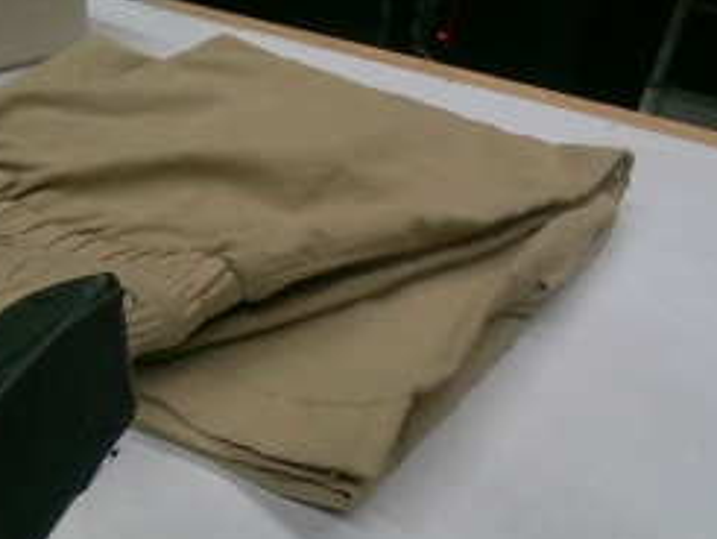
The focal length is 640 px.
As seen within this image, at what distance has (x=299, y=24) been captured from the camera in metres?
1.456

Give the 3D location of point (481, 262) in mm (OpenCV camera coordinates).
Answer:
(47, -3, 243)

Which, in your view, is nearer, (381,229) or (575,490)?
(575,490)

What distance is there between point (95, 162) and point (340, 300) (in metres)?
0.121

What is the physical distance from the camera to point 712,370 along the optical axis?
215 mm

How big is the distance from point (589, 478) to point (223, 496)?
99 millimetres

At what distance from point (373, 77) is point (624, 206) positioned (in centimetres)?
21.4

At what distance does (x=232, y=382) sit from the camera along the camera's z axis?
0.621 feet

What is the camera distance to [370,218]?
236 millimetres

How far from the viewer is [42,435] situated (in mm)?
67

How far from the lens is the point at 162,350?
19.0cm

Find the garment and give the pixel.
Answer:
(253, 188)

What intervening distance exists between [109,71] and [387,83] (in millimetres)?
184

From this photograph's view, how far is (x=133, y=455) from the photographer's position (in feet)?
0.560

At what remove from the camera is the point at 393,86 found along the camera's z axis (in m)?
0.442

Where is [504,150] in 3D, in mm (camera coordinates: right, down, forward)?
(71, -57, 306)

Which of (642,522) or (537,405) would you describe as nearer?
(642,522)

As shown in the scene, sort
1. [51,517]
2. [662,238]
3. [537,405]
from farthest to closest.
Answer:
[662,238]
[537,405]
[51,517]
